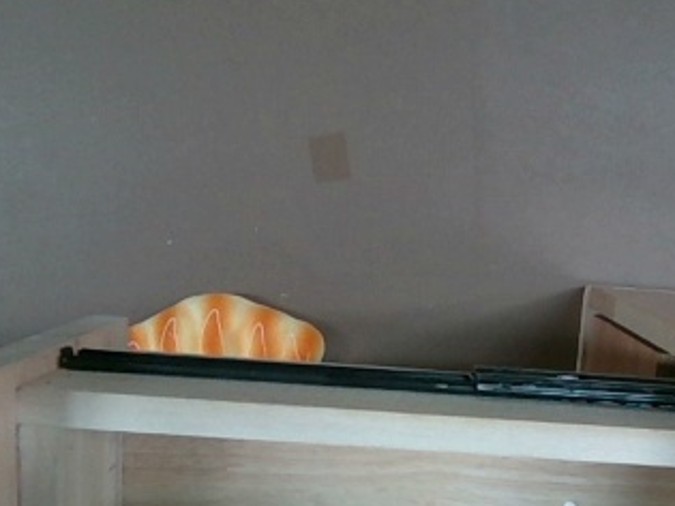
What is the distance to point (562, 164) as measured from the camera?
1.773 feet

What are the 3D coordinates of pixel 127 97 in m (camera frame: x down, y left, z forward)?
(-0.097, 0.131, 0.560)

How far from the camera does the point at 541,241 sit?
0.544 meters

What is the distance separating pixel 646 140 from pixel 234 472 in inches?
13.76

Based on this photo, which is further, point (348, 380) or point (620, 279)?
point (620, 279)

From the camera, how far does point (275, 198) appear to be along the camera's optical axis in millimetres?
556

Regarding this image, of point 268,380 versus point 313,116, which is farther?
point 313,116

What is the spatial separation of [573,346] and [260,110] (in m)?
0.256

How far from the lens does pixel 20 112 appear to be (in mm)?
566

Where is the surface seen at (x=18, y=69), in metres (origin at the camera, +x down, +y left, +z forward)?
(-0.113, 0.199, 0.565)

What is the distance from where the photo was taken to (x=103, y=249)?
22.32 inches

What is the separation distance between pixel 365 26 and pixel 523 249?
0.174m

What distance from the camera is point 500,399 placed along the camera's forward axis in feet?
0.967

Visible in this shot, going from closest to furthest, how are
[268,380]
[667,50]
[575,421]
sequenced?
[575,421], [268,380], [667,50]

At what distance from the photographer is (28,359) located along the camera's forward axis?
0.291 m

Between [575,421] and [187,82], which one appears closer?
[575,421]

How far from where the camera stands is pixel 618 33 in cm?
53.3

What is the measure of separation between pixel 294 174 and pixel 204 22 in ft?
0.355

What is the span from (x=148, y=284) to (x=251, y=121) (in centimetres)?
12.6

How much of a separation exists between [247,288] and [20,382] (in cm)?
28.0

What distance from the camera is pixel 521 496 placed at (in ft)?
1.114

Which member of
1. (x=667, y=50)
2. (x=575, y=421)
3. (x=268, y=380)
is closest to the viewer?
(x=575, y=421)

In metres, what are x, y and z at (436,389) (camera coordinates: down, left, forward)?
(0.050, -0.036, 0.302)
